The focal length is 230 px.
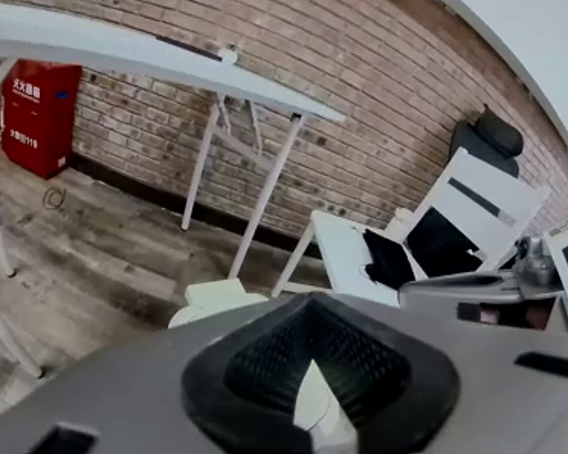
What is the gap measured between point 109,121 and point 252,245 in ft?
3.034

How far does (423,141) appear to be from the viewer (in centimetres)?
94.4

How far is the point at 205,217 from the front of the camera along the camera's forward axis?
3.769 ft

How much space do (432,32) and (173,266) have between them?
4.889ft

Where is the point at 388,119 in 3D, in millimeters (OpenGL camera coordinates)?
(473, 468, -888)

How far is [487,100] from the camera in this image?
2.643 feet

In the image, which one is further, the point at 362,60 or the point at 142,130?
the point at 142,130

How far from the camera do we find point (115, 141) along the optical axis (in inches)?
36.38

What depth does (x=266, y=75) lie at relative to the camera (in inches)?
30.90

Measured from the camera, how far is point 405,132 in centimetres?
92.0

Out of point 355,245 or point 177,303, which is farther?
point 177,303

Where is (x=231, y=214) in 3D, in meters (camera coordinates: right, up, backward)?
(-0.265, 0.057, -1.156)

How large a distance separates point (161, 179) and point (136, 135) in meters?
0.240

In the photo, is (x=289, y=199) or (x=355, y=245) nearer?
(x=355, y=245)

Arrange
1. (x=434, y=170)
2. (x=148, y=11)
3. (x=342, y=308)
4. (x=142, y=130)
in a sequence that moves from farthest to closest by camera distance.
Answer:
1. (x=434, y=170)
2. (x=142, y=130)
3. (x=148, y=11)
4. (x=342, y=308)

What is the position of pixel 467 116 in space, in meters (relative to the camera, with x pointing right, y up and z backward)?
(0.942, 0.518, -0.865)

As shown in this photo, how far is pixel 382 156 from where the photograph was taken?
3.247 ft

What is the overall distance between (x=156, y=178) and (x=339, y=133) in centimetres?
89.7

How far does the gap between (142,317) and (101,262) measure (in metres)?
0.266

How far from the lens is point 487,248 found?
0.522 m

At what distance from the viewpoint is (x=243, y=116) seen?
2.897ft

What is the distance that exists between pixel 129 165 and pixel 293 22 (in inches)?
39.49

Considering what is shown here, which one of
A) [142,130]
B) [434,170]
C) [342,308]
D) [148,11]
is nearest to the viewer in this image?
[342,308]
